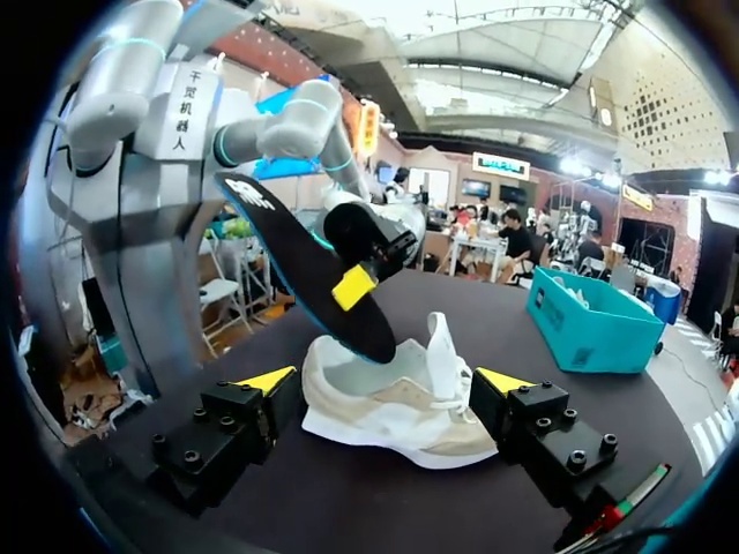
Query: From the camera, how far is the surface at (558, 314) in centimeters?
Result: 46.2 cm
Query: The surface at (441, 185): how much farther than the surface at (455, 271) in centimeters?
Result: 325.0 cm
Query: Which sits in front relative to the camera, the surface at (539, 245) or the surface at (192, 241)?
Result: The surface at (192, 241)
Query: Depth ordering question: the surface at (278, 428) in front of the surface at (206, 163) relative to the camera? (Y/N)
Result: Y
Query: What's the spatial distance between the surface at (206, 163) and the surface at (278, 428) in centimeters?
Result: 61.9 cm
